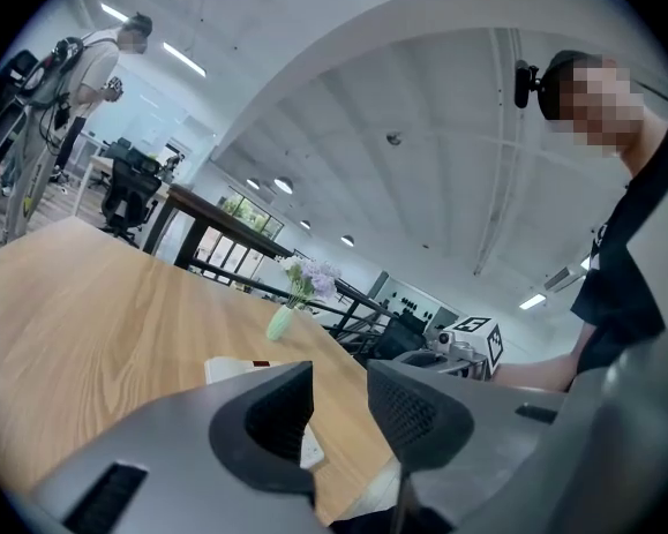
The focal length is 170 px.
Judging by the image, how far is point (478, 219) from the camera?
2922 mm

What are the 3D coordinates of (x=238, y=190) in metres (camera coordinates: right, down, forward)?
(-3.493, -2.812, 5.742)

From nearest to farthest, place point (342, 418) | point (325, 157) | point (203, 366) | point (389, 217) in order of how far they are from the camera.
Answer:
point (203, 366), point (342, 418), point (325, 157), point (389, 217)

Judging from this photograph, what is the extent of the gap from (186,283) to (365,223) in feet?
19.925

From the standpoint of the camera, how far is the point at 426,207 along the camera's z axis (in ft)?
12.188

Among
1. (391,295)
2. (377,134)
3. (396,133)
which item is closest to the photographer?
(396,133)

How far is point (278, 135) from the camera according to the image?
3841 millimetres

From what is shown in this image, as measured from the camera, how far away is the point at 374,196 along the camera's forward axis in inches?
177.87

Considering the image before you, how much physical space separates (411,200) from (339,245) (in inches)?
136.81

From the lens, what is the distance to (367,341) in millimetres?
1993

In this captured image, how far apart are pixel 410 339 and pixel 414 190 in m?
3.138

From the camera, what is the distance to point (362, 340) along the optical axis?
1.948 m

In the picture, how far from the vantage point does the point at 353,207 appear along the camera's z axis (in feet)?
18.108

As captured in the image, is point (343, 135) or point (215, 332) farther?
point (343, 135)

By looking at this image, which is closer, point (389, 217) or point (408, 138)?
point (408, 138)

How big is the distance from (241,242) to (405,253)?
5885 millimetres

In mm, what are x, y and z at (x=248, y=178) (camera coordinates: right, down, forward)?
(-3087, -3240, 5681)

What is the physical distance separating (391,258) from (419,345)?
446.2 cm

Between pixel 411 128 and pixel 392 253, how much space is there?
4.257 metres

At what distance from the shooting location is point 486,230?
2687 millimetres

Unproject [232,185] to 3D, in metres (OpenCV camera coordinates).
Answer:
(-3.664, -2.993, 5.583)

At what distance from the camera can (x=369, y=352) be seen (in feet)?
6.651

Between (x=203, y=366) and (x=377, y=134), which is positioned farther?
(x=377, y=134)
